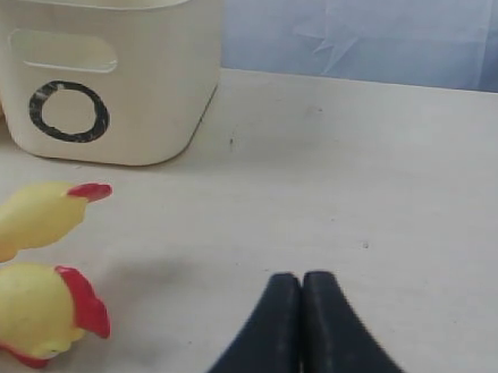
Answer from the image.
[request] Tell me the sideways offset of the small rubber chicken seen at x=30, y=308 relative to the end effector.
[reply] left 14.0 cm
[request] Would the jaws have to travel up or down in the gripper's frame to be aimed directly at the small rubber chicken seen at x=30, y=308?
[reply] down
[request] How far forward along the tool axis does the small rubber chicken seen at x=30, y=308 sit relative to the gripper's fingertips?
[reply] 15.0 cm
